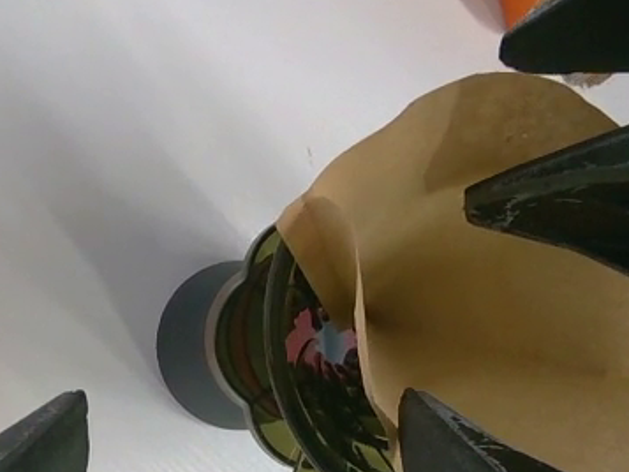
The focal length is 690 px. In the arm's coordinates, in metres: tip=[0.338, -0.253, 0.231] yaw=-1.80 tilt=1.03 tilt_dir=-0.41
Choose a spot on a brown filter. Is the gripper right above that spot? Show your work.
Brown filter: pixel (568, 358)
Going straight down, the gripper lands at: (127, 407)
Gap right in the picture ≈ 0.096 m
Gap up in the picture ≈ 0.012 m
Picture right, in the arm's axes = (cos(yaw), sin(yaw)) = (cos(-1.80), sin(-1.80)) = (-0.227, -0.974)
Picture up, in the arm's axes = (-sin(yaw), cos(yaw)) = (0.974, -0.227)
Move = gap right * picture right + gap up * picture up = 0.096 * (-0.227, -0.974) + 0.012 * (0.974, -0.227) = (-0.010, -0.096) m
Goal = tip + move = (0.338, -0.253) + (-0.010, -0.096) = (0.328, -0.349) m
Length of the move = sqrt((-0.010)^2 + (-0.096)^2) = 0.097 m
Lined up (within 0.02 m)? 0.097 >= 0.02, so no
